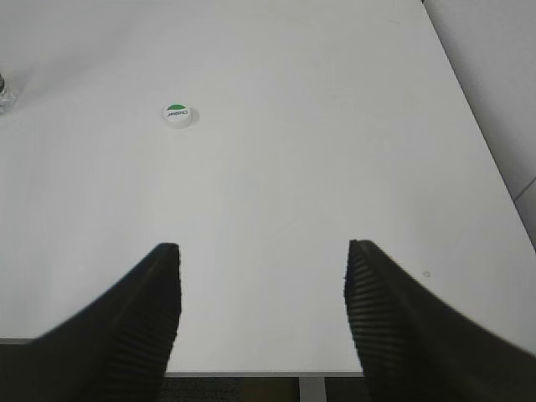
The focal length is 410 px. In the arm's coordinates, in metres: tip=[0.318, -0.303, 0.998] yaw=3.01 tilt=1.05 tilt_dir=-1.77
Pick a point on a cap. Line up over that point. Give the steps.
Cap: pixel (176, 113)
Going straight down, the gripper lands: below the image
Error right in the image ≈ -0.071 m
Error up in the image ≈ 0.312 m
Image right, in the arm's axes = (cos(yaw), sin(yaw)) = (cos(3.01), sin(3.01)) = (-0.991, 0.131)
Image up, in the arm's axes = (-sin(yaw), cos(yaw)) = (-0.131, -0.991)
Move = error right * image right + error up * image up = -0.071 * (-0.991, 0.131) + 0.312 * (-0.131, -0.991) = (0.029, -0.318) m
Target = tip + move = (0.318, -0.303) + (0.029, -0.318) = (0.347, -0.621) m
Distance to move = sqrt(0.029^2 + (-0.318)^2) = 0.319 m
Lined up to begin with (within 0.02 m)? 0.319 >= 0.02, so no
